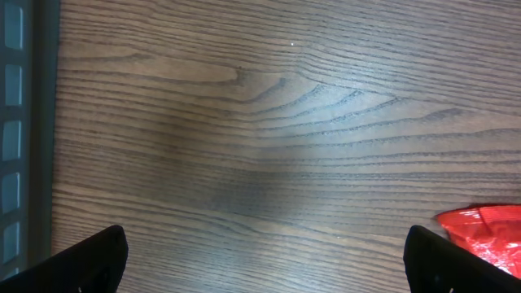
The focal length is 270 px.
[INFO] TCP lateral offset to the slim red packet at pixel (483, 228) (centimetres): right: 20
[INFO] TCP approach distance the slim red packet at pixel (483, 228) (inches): 4
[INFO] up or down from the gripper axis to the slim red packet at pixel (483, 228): down
